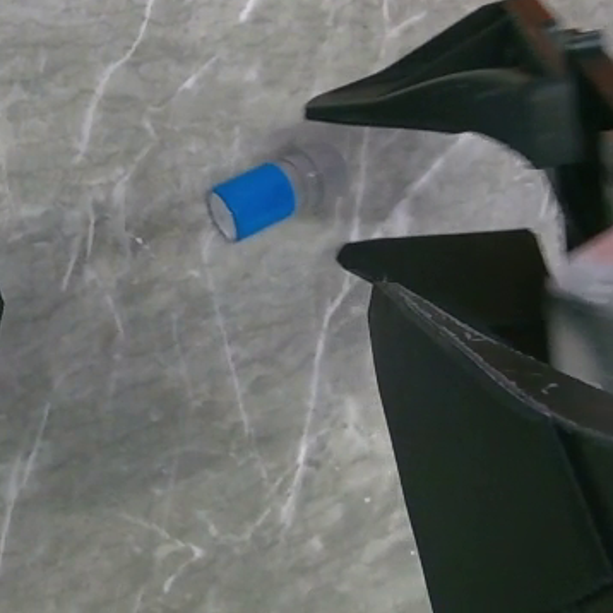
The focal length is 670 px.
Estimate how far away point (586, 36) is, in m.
0.212
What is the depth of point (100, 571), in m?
0.295
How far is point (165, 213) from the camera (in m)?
0.305
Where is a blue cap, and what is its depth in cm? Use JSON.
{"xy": [255, 201], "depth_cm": 30.2}
